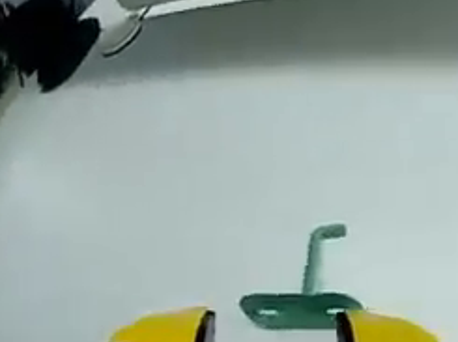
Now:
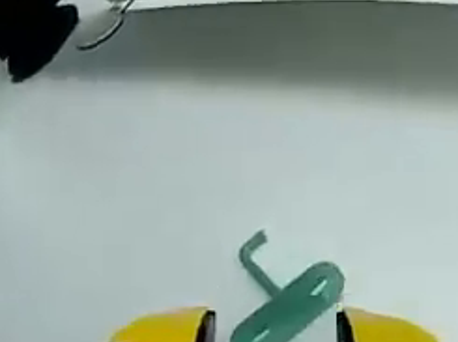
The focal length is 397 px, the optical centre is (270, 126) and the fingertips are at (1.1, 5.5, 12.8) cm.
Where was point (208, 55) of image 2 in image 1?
[223, 48]
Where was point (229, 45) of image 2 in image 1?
[242, 38]
